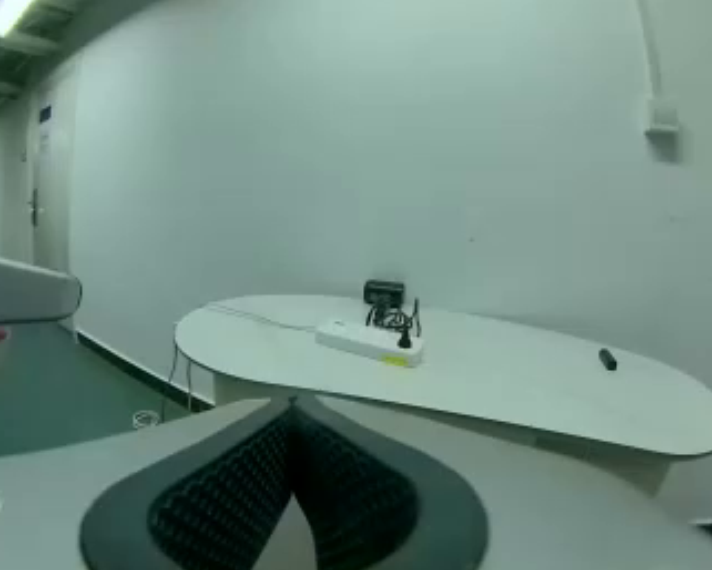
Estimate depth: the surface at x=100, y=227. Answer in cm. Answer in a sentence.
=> The camera sees the surface at x=100, y=227 at a depth of 129.6 cm.
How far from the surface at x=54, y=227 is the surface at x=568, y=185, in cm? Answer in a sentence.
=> Measured in 3D, the distance from the surface at x=568, y=185 to the surface at x=54, y=227 is 239.4 cm.
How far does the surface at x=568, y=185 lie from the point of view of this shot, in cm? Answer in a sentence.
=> The surface at x=568, y=185 lies at roughly 69.8 cm from the camera.
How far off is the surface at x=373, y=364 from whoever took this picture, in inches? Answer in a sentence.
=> In this image, the depth of the surface at x=373, y=364 is roughly 22.3 in.
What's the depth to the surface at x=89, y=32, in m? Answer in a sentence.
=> The surface at x=89, y=32 has a depth from the camera of 1.085 m.
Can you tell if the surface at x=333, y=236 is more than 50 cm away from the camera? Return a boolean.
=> true
